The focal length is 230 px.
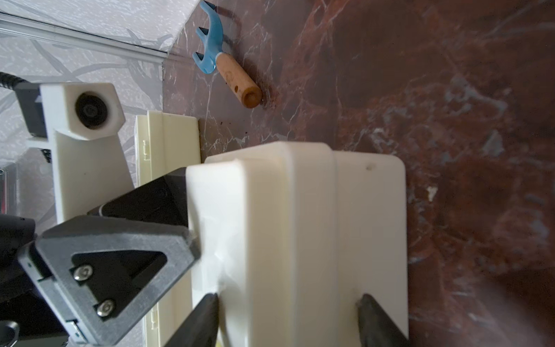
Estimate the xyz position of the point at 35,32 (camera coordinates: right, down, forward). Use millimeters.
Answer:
(-591, -322, 591)

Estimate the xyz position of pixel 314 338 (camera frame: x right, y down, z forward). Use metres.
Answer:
(0.012, 0.050, 0.078)

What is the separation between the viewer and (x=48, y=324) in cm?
20.4

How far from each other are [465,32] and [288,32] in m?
0.133

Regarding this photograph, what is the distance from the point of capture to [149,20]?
1.830ft

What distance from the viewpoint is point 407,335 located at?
117mm

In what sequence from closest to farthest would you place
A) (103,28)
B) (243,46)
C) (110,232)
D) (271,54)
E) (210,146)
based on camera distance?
(110,232), (271,54), (243,46), (210,146), (103,28)

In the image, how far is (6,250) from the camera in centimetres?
16.4

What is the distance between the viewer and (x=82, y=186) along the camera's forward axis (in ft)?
0.486

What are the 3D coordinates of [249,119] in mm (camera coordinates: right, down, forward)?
(-30, -55, 256)

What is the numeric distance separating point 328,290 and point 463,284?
2.58 inches

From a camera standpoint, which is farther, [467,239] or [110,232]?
[110,232]

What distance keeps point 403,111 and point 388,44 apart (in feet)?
0.116

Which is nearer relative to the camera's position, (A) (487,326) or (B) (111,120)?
(A) (487,326)

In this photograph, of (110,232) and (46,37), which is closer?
(110,232)

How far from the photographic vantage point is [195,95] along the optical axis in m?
0.429

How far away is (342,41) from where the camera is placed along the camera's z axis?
0.148 metres

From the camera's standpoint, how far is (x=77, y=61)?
65.4 centimetres

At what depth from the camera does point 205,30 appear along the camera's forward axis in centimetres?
32.6

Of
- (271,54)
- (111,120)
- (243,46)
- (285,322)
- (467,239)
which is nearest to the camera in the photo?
(285,322)

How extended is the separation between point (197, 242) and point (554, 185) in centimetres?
13.9

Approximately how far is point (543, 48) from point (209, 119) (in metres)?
0.354

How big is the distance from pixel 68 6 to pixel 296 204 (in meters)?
0.724
